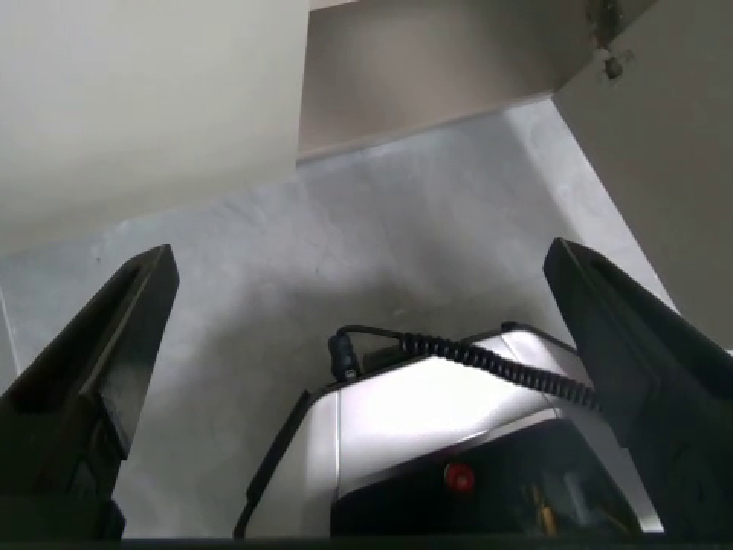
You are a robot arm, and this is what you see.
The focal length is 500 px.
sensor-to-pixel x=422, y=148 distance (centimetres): 77.8
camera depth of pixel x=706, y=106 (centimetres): 48.8
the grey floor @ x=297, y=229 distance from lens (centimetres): 72.3
